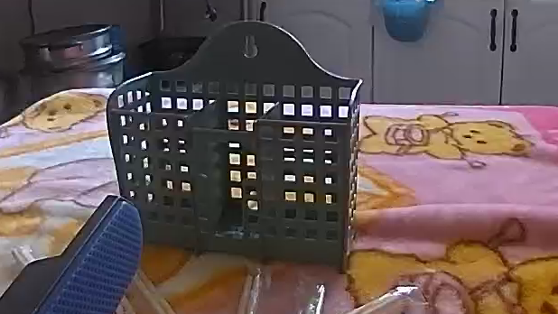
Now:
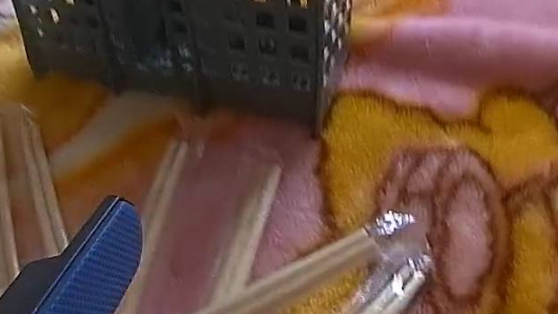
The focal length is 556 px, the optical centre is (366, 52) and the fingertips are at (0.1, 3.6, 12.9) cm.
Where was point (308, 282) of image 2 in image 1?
out of view
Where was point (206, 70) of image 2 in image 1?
[266, 234]
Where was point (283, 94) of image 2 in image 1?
[321, 245]
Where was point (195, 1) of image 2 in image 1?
[264, 185]
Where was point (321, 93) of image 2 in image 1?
[346, 245]
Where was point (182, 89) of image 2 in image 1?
[248, 249]
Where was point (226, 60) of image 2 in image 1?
[282, 225]
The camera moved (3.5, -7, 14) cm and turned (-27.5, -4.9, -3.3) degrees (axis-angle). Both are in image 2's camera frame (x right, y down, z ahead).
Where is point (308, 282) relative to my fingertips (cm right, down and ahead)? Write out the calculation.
Same point in image 1: out of view, so can't triangulate
Depth ≈ 16.1 cm
Right of the camera ≈ -1.8 cm
Down from the camera ≈ 7.1 cm
From the fingertips = (right, down, depth) − fingertips = (-1.8, 7.1, 16.1) − (0.1, 3.6, 12.9) = (-1.9, 3.5, 3.2) cm
Between the fingers? no
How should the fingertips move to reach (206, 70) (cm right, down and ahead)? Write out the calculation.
Same point in image 1: (266, 234)
Lens distortion: too large to triangulate
Depth ≈ 24.7 cm
Right of the camera ≈ -7.3 cm
Down from the camera ≈ 0.8 cm
From the fingertips = (right, down, depth) − fingertips = (-7.3, 0.8, 24.7) − (0.1, 3.6, 12.9) = (-7.4, -2.8, 11.8) cm
Between the fingers? no
